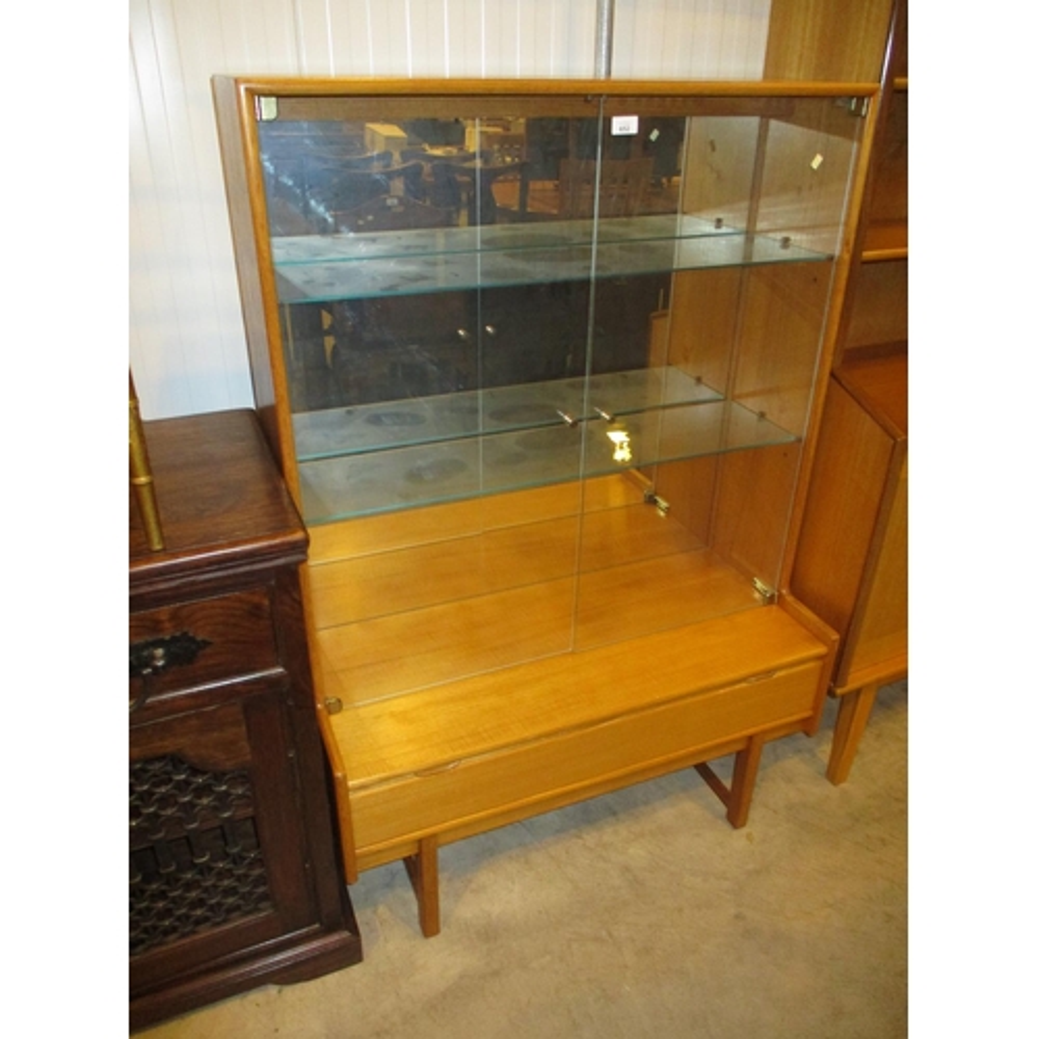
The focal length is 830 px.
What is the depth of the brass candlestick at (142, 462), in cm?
104.3
